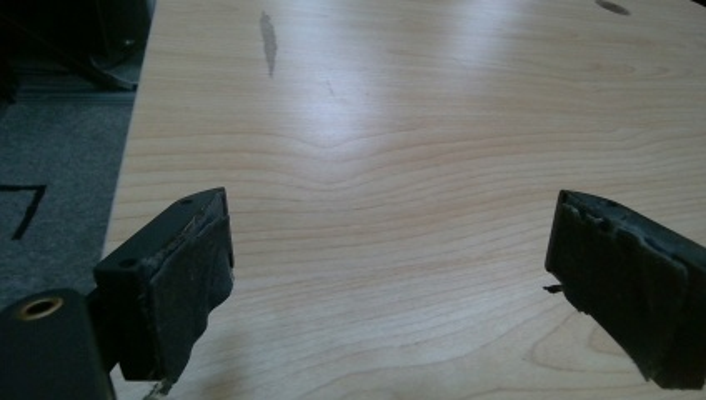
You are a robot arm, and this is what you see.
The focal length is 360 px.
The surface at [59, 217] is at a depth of 83.2 cm.
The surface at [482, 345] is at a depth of 13.1 cm.
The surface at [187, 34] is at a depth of 23.3 cm.
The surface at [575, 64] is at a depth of 32.7 cm.
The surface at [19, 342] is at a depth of 5.2 cm.
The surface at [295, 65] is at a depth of 23.2 cm.
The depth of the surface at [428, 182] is 18.3 cm.
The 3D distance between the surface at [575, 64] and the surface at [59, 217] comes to 103.2 cm.
